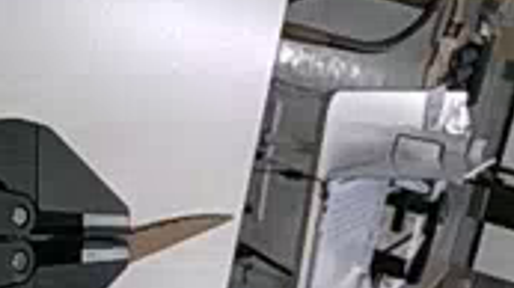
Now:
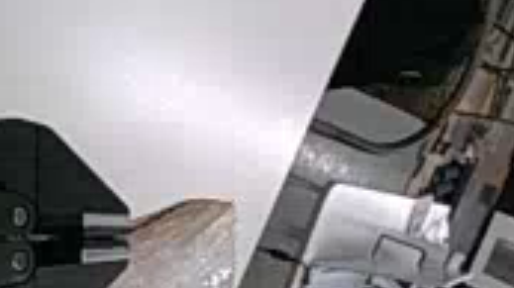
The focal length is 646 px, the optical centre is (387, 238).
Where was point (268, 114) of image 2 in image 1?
[230, 37]
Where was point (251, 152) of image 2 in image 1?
[220, 81]
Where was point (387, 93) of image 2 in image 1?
out of view
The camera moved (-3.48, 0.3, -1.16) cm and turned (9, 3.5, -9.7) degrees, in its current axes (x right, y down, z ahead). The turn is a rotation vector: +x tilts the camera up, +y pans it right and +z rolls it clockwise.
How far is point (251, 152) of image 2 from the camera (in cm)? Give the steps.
In image 1: (220, 81)
Lens distortion: small
Corrected for the turn = (220, 81) rotated by (-9, -3.5, 9.7) degrees = (203, 155)
Shift in x = 203 − 251 = -48 px
Pixels from centre = 203 − 387 = -184 px
Depth = (focal length × move right − pixels from centre × move ahead) ÷ shift = (646 × (-3.48) − (-184) × (-1.16)) ÷ (-48) = (-2248.08 − 213.44) ÷ (-48) = -2461.52 ÷ (-48) = 51.3 cm
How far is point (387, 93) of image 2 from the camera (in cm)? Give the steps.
In image 1: out of view, so can't triangulate
Estimated depth ≈ 140.7 cm
